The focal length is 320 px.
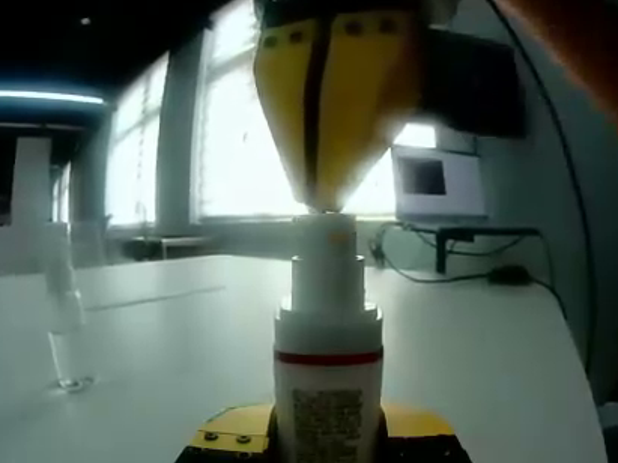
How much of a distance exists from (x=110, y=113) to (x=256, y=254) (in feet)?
11.562

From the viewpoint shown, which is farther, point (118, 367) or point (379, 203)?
point (379, 203)

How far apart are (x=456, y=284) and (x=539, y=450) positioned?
51.4 cm

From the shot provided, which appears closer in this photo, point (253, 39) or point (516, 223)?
point (516, 223)

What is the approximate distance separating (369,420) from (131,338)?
30.7 cm

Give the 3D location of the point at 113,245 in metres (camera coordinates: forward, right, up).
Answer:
(2.330, -1.643, -0.080)

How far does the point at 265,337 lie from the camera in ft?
1.037

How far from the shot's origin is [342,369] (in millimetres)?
69

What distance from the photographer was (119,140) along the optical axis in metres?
3.408

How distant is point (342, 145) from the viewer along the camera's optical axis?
0.072m

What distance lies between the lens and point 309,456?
0.223ft

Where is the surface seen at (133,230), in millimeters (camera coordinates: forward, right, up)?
(2903, -1784, 46)

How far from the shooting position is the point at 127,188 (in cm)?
317.2

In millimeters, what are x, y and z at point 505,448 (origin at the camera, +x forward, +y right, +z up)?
(112, 102, -108)

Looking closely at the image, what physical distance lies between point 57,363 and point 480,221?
1109 mm

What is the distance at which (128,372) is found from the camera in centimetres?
21.2

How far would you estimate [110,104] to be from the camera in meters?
3.434

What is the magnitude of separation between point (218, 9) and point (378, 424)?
10.242 ft

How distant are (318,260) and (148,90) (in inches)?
148.15

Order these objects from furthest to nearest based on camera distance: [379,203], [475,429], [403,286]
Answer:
[379,203]
[403,286]
[475,429]

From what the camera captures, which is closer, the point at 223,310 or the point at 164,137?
the point at 223,310

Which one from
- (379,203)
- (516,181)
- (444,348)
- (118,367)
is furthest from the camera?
(379,203)

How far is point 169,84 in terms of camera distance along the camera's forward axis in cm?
265.1
